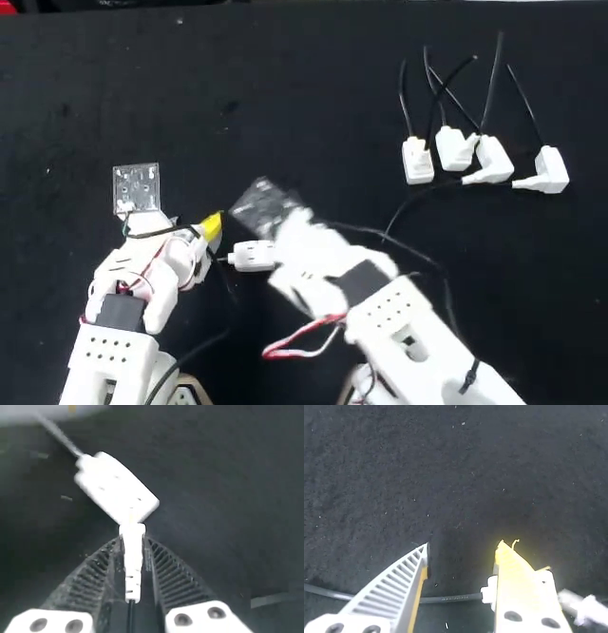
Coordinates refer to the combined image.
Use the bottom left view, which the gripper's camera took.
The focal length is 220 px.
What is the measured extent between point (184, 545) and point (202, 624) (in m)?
0.097

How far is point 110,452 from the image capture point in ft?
0.535

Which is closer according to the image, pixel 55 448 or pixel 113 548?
pixel 113 548

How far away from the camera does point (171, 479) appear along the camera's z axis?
168 mm

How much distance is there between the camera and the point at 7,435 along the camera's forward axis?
0.155m

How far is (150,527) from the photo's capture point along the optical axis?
0.165m

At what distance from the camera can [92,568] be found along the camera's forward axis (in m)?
0.100

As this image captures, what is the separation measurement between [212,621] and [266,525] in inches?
5.10

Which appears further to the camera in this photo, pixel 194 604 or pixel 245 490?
pixel 245 490

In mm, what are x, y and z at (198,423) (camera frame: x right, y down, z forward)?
(39, -73, 171)

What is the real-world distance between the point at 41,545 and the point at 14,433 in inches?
3.26

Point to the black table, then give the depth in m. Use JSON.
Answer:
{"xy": [228, 476], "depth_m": 0.173}

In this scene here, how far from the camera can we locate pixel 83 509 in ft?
0.523

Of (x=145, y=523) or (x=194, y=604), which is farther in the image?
(x=145, y=523)

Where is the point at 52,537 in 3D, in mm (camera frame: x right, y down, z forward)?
(-70, 15, 157)

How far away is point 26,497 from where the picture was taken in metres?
0.155

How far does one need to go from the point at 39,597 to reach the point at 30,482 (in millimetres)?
83

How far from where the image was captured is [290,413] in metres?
0.181

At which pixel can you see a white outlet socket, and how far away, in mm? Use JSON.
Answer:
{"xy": [116, 492], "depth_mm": 149}

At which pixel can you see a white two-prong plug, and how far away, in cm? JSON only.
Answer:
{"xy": [132, 562], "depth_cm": 12.3}
